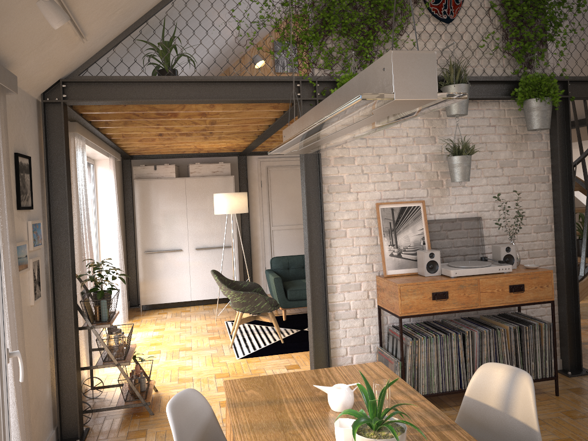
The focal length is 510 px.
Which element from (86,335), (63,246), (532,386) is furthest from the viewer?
(86,335)

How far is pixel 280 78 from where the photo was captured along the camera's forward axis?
3.87 meters

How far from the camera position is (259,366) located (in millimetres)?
4922

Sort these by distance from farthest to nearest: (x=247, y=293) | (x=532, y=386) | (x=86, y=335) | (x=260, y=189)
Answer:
(x=260, y=189) > (x=247, y=293) > (x=86, y=335) > (x=532, y=386)

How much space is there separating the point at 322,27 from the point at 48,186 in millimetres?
2304

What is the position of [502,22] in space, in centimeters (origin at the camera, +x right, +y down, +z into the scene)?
(174, -147, 425)

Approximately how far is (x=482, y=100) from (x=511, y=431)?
2.84 m

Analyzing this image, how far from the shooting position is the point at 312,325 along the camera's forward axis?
3.85 m

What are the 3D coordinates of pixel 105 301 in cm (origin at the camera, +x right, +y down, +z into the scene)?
(-146, 80, 394)

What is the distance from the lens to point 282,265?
7221 millimetres

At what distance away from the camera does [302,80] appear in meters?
3.85

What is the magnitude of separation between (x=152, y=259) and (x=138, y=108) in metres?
4.00

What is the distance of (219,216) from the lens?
793 centimetres

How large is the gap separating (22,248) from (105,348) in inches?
47.3

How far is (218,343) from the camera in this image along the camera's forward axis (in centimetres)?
579

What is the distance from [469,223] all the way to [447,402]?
1.42 meters

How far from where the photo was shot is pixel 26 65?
116 inches

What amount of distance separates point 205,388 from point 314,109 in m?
3.32

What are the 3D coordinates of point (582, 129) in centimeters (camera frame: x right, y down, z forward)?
(384, -92, 678)

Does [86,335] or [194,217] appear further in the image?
[194,217]

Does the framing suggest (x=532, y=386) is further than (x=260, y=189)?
No

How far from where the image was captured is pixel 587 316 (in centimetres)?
614

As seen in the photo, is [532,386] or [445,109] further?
[445,109]
